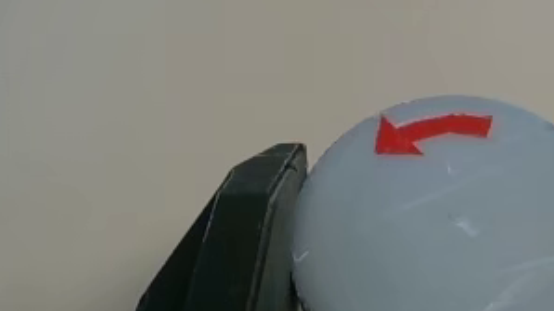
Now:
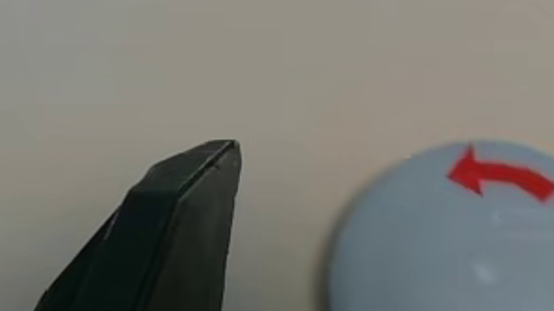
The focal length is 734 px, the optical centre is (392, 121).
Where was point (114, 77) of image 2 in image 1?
[122, 234]
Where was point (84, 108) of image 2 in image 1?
[93, 265]
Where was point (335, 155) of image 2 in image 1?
out of view
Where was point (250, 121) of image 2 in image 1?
hidden
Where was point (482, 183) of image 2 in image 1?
moved
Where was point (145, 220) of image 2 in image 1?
on the gripper
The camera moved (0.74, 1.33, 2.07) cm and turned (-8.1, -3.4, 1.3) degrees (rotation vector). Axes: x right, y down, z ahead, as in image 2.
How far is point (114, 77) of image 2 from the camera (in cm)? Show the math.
Same point in image 1: (122, 234)
Lens distortion: small
Without the rotation = (122, 234) rotated by (8.1, 3.4, -1.3) degrees = (175, 134)
Parallax in x = 175 - 114 = 61 px
Pixels from centre = 175 - 392 = -217 px
Depth = (focal length × move right - pixels from centre × move ahead) / parallax = (734 × 0.74 - (-217) × 2.07) / 61 = (543.16 - (-449.19)) / 61 = 992.35 / 61 = 16.3 cm
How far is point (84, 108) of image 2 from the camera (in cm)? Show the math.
Same point in image 1: (93, 265)
Lens distortion: small
Without the rotation = (93, 265) rotated by (8.1, 3.4, -1.3) degrees = (149, 163)
Parallax in x = 149 - 84 = 65 px
Pixels from centre = 149 - 392 = -243 px
Depth = (focal length × move right - pixels from centre × move ahead) / parallax = (734 × 0.74 - (-243) × 2.07) / 65 = (543.16 - (-503.01)) / 65 = 1046.17 / 65 = 16.1 cm
